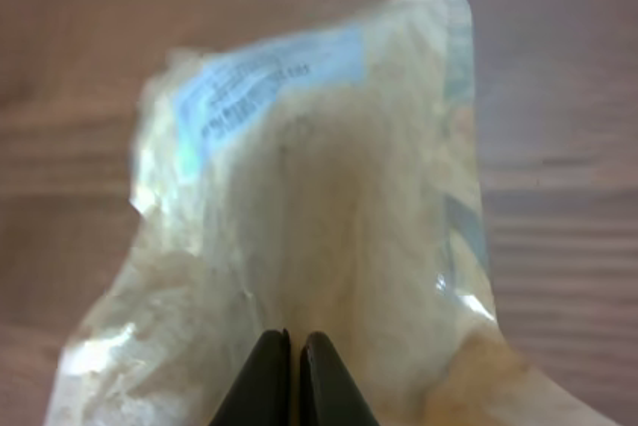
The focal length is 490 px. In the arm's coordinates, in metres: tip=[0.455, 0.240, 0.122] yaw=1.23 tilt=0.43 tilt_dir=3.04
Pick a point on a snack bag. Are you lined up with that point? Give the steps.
Snack bag: at (308, 200)
Going straight down, the gripper lands at: (328, 255)
Offset right in the image: about -0.010 m
Offset up in the image: about 0.024 m
Image right, in the arm's axes = (cos(yaw), sin(yaw)) = (cos(1.23), sin(1.23)) = (0.334, 0.942)
Image up, in the arm's axes = (-sin(yaw), cos(yaw)) = (-0.942, 0.334)
Move = offset right * image right + offset up * image up = -0.010 * (0.334, 0.942) + 0.024 * (-0.942, 0.334) = (-0.026, -0.001) m
Target = tip + move = (0.455, 0.240) + (-0.026, -0.001) = (0.429, 0.239) m
Distance to move = sqrt((-0.026)^2 + (-0.001)^2) = 0.026 m
Lined up (within 0.02 m)? 0.026 >= 0.02, so no
